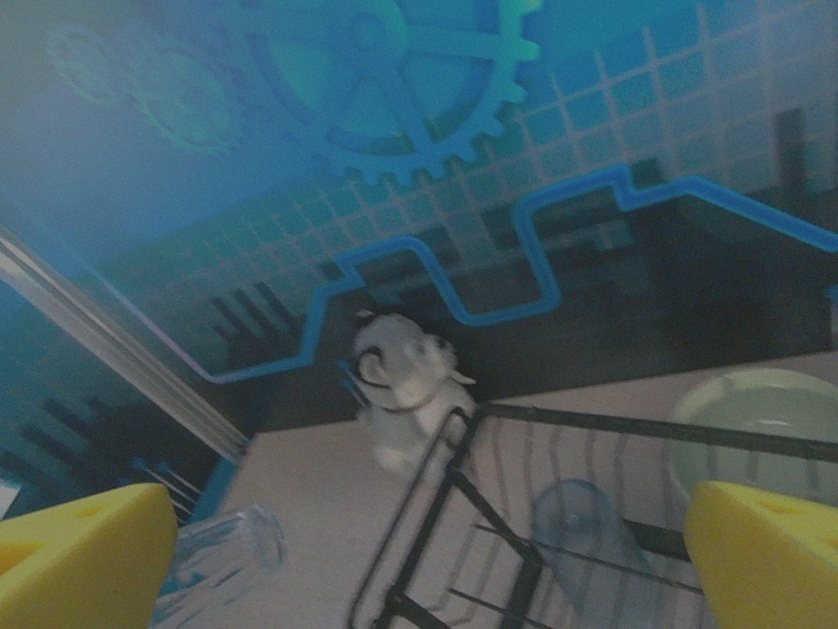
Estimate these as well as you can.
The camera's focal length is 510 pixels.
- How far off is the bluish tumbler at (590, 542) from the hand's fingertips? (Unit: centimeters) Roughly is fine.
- 33cm.
